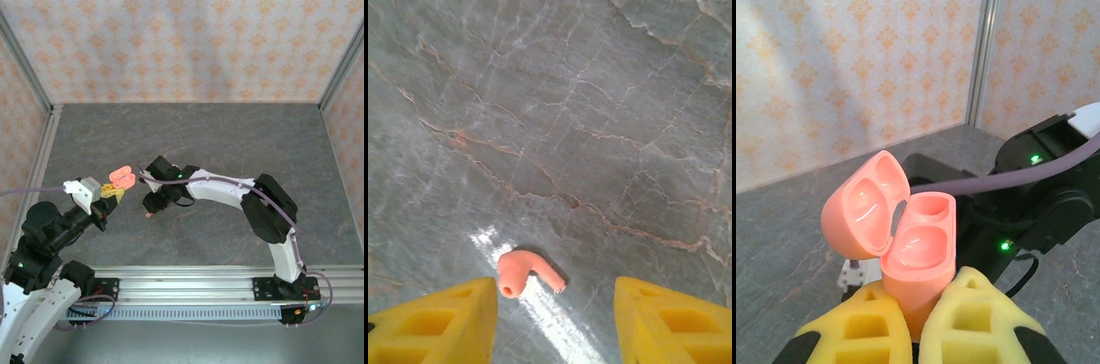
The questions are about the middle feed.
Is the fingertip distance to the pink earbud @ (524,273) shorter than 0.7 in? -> No.
